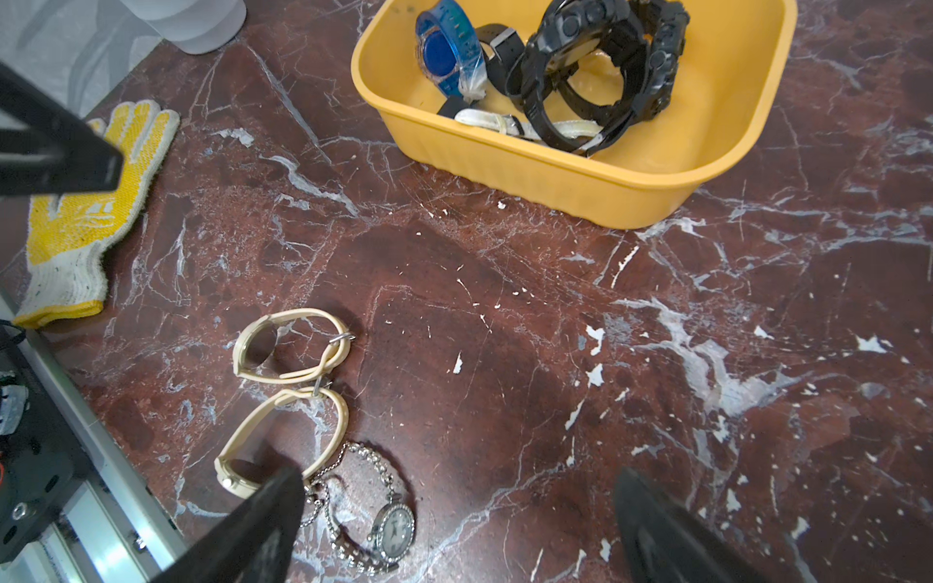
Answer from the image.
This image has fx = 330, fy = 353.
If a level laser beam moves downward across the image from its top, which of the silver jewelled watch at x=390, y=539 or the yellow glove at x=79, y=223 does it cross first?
the yellow glove

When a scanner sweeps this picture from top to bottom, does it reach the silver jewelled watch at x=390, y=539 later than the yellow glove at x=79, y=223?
yes

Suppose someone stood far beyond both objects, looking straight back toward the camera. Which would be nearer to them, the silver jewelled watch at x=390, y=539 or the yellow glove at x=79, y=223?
the yellow glove

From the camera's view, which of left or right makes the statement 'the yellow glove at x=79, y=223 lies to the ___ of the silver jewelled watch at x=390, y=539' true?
left

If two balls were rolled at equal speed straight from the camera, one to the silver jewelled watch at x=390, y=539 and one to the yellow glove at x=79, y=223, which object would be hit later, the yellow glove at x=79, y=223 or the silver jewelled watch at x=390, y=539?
the yellow glove

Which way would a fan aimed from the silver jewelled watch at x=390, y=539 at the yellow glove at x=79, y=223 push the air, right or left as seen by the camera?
left

